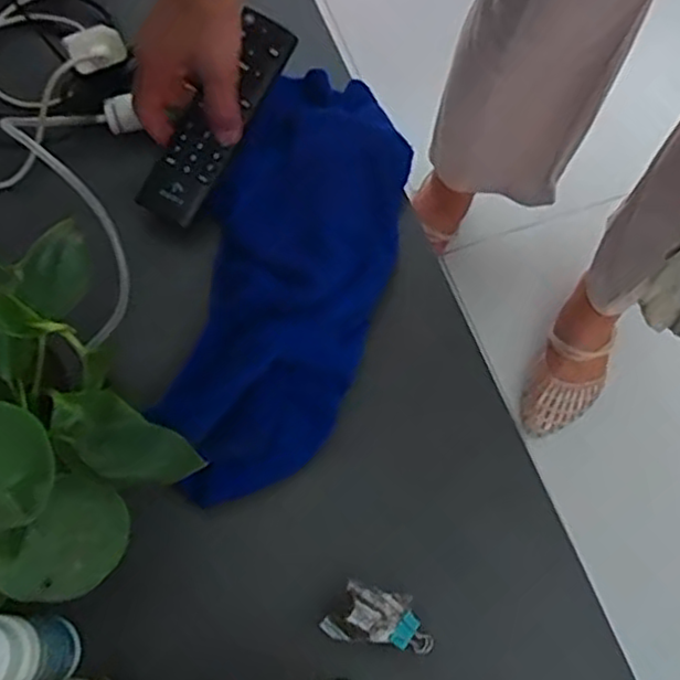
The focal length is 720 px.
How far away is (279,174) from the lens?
520 millimetres

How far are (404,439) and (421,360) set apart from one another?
6.0 centimetres

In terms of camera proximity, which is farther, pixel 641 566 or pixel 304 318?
pixel 641 566

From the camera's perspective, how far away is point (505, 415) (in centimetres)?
51.1

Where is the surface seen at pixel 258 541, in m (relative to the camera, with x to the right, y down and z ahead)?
(-0.056, 0.140, 0.496)

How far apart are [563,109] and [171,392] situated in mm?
541

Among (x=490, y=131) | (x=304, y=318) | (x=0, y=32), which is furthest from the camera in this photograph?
(x=490, y=131)

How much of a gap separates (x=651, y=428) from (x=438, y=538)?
1088 millimetres

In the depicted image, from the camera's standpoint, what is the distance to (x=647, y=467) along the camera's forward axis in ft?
4.563

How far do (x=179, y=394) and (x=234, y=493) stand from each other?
71 millimetres

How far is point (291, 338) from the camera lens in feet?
1.488

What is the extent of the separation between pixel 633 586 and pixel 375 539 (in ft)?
2.977

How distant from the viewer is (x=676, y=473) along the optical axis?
1.360 metres

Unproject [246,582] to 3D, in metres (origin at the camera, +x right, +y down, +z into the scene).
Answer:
(-0.063, 0.165, 0.488)

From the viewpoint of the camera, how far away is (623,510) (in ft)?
4.427

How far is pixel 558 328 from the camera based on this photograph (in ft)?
3.002

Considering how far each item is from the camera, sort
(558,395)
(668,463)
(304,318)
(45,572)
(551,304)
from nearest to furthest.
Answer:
(45,572), (304,318), (558,395), (551,304), (668,463)

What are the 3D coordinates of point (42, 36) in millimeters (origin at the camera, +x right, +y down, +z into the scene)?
(-246, -251, 618)

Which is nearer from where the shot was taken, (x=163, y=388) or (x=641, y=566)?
(x=163, y=388)

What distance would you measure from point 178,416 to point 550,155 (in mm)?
592

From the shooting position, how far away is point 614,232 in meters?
0.822

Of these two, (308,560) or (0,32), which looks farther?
(0,32)

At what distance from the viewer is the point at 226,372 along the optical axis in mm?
451
